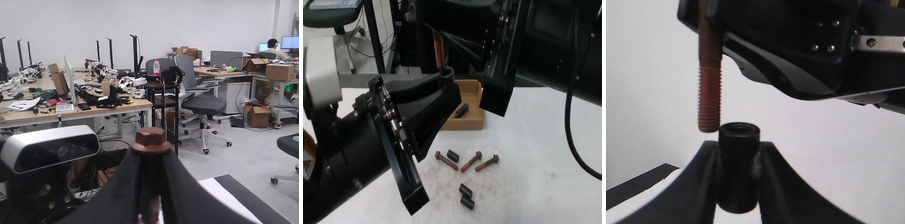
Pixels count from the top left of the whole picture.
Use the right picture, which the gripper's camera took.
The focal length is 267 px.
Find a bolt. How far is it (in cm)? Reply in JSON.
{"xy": [709, 92], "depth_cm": 8.9}
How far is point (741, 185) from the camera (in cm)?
10.4
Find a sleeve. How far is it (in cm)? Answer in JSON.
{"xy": [739, 155], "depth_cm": 10.2}
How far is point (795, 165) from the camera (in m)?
0.712
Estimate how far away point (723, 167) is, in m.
0.105
